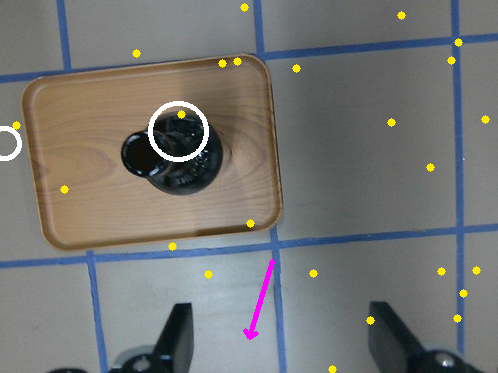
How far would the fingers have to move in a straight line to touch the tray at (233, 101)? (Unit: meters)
0.335
